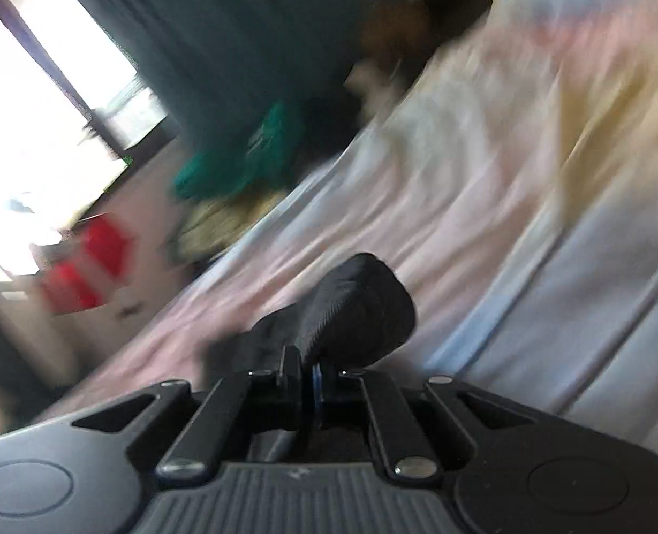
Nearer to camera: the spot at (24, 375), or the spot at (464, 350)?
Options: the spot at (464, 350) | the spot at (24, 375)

the spot at (464, 350)

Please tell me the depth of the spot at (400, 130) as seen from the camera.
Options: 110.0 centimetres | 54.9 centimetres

54.9 centimetres

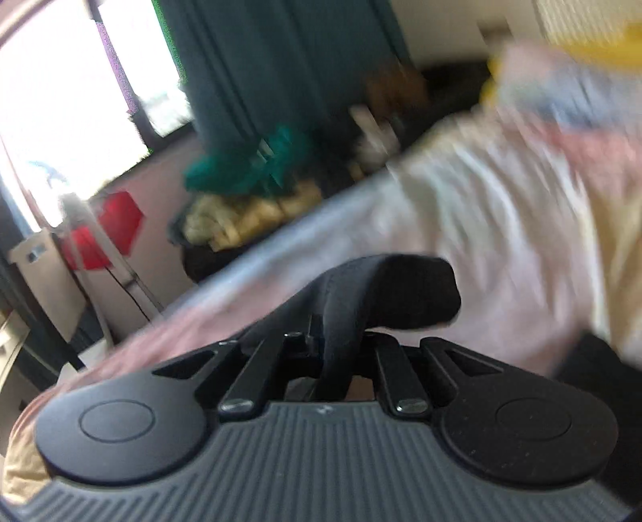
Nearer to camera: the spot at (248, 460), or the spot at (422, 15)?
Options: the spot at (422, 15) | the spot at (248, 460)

the spot at (248, 460)

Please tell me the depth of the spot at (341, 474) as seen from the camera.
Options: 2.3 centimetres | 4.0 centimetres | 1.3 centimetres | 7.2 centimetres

4.0 centimetres

